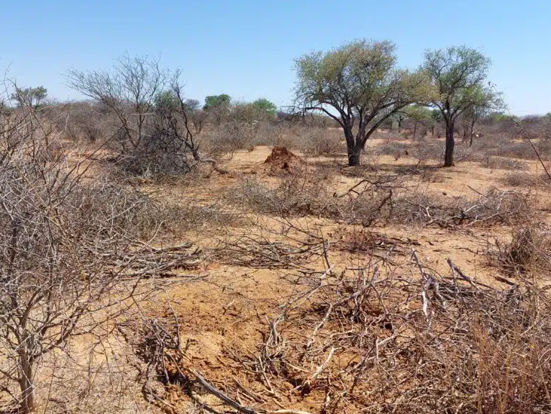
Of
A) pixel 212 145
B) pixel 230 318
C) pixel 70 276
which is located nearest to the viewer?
pixel 70 276

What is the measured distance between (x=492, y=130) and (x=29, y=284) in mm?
37419

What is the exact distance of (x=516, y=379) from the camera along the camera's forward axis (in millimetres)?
2561

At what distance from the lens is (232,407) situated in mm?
2995

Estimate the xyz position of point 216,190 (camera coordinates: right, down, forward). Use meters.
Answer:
(-1.43, -0.40, 10.86)

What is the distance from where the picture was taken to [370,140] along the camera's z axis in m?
31.3

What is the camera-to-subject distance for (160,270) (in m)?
5.00

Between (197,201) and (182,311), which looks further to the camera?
(197,201)

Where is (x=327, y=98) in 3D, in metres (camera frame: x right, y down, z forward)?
(1.96, -4.12, 17.32)

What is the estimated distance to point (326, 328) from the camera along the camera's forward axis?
4.10m

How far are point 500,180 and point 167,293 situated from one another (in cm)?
1291

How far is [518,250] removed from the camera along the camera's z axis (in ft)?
19.9

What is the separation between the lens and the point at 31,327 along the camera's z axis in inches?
114

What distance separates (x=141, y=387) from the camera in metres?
3.14

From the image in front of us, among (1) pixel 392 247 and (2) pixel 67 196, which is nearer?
(2) pixel 67 196

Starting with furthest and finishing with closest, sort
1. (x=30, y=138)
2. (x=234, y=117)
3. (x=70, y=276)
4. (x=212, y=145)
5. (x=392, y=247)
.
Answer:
(x=234, y=117)
(x=212, y=145)
(x=392, y=247)
(x=30, y=138)
(x=70, y=276)

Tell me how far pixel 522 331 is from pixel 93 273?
2.86 meters

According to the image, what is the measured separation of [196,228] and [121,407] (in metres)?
4.34

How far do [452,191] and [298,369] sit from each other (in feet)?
34.2

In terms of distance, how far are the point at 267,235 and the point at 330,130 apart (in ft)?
70.1

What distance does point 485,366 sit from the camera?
248cm

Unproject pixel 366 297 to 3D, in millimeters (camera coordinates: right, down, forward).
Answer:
(888, 883, 4458)

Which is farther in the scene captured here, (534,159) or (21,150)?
(534,159)
